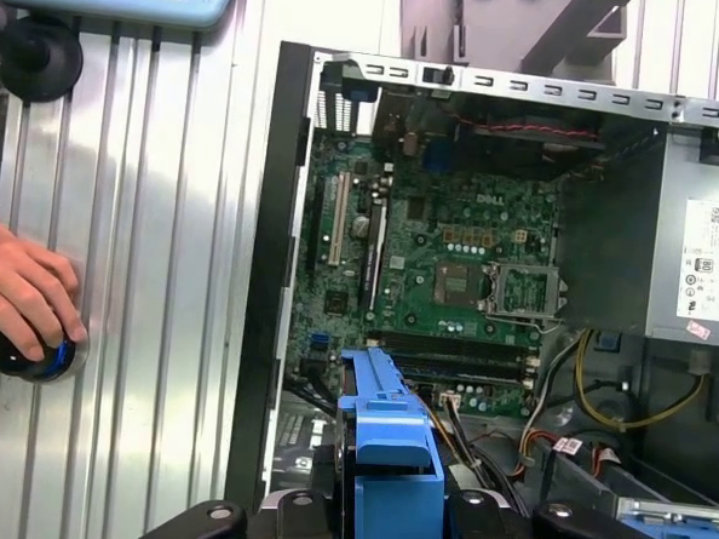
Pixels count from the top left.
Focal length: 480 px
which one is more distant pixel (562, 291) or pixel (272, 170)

pixel (562, 291)

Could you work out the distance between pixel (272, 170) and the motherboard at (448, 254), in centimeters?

21.6

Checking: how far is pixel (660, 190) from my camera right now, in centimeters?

32.1

